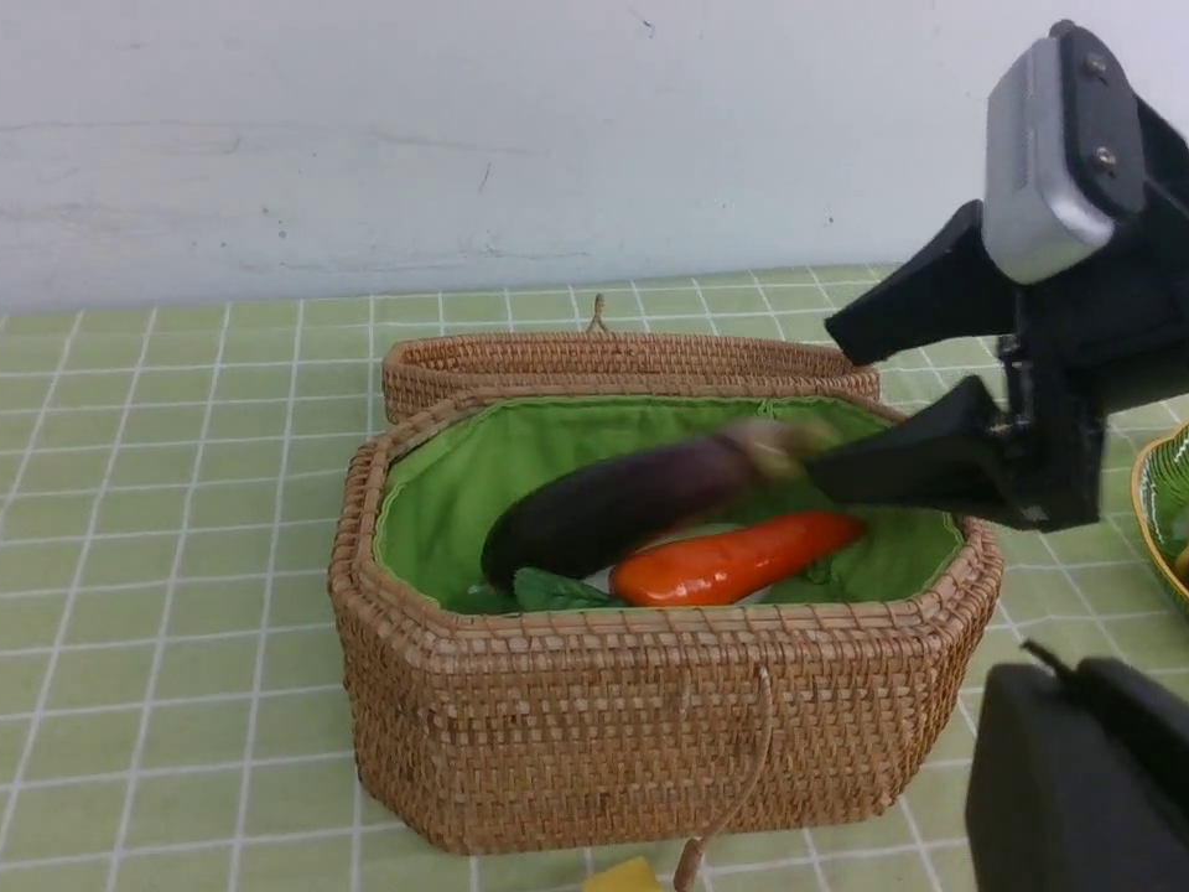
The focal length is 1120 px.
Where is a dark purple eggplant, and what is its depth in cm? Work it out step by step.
Pixel: (616, 502)
Edges: (481, 570), (799, 421)
Apparent size = √((799 - 481)² + (570 - 421)²) = 351 px
True size ≈ 16.3 cm
Depth = focal length · true size / apparent size = 1120 · 16.3 / 351 = 52.0 cm
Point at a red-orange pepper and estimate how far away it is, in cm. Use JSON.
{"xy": [733, 558], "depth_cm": 51.2}
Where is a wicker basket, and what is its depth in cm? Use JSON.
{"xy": [665, 730], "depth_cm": 41.6}
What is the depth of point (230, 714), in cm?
52.6
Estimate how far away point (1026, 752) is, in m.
0.099
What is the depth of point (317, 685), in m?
0.540
